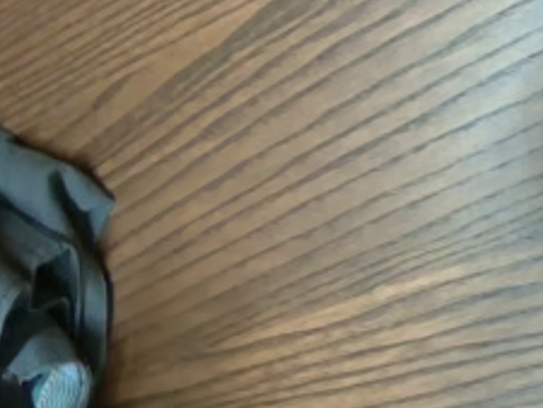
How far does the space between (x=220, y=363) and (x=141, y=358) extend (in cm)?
4.1

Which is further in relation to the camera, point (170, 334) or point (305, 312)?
point (170, 334)

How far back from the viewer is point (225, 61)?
0.318m

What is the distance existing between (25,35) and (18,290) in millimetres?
112

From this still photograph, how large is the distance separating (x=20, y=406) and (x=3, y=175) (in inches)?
11.67

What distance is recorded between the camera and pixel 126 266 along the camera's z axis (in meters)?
0.362

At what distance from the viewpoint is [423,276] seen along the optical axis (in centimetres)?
29.8

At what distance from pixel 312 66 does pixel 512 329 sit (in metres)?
0.125

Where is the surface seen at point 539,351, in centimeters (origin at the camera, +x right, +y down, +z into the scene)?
(9.9, 5.5, 28.3)

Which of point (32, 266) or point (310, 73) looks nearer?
point (310, 73)

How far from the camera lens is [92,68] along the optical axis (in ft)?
1.144

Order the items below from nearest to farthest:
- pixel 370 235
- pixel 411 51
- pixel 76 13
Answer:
pixel 411 51
pixel 370 235
pixel 76 13

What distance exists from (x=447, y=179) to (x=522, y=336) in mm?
64

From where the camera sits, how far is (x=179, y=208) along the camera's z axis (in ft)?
1.125

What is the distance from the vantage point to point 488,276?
0.940ft

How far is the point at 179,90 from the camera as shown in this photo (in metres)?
0.331

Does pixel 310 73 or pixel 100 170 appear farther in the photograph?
pixel 100 170

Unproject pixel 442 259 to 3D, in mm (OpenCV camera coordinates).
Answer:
(65, 21, 294)

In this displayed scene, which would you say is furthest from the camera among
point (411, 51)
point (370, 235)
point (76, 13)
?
point (76, 13)

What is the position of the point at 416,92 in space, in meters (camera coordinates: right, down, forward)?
(0.054, -0.041, 0.285)

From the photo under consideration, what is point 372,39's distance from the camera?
288 mm

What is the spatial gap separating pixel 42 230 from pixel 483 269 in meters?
0.199

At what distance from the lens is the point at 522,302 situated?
0.927 ft
